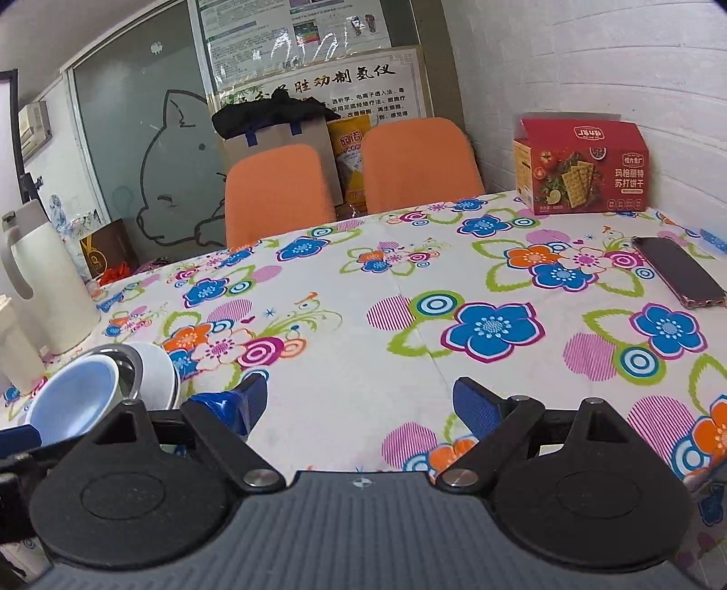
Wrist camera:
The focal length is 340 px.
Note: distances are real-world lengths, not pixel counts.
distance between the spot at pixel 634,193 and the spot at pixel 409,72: 114.4 cm
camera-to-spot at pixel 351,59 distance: 117.3 cm
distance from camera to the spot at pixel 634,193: 41.2 cm
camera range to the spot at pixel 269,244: 58.8 cm
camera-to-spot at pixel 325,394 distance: 25.5 cm
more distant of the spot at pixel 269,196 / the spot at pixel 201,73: the spot at pixel 201,73
